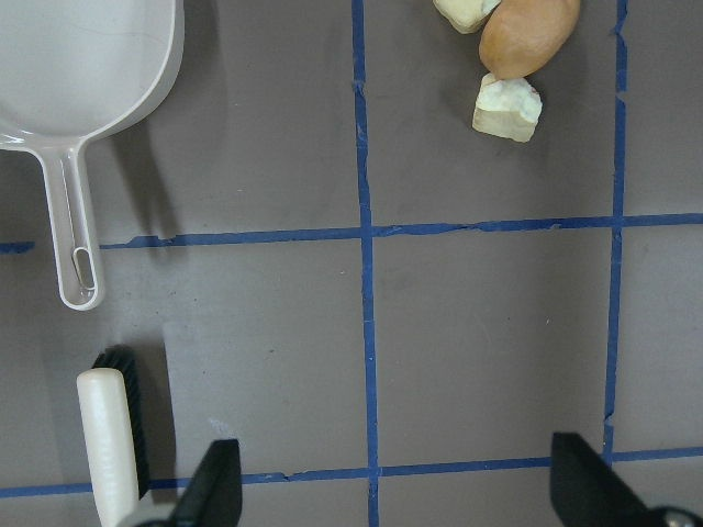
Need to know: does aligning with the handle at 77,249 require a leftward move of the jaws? Yes
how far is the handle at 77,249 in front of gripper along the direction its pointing I'd say 238 mm.
